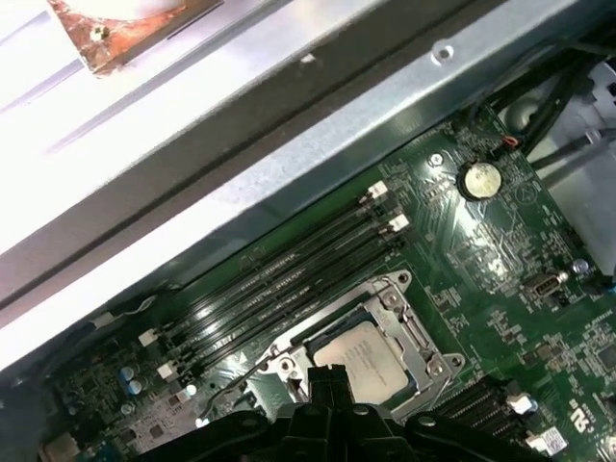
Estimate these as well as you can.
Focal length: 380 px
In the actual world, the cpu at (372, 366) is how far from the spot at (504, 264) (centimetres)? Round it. 9
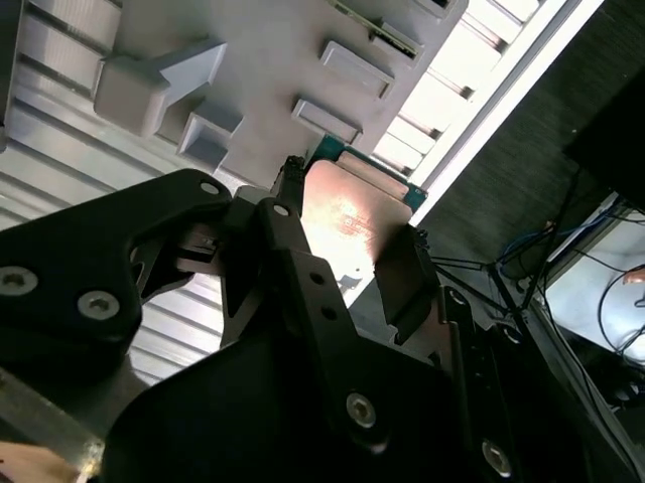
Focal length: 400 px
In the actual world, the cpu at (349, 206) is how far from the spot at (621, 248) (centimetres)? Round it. 138
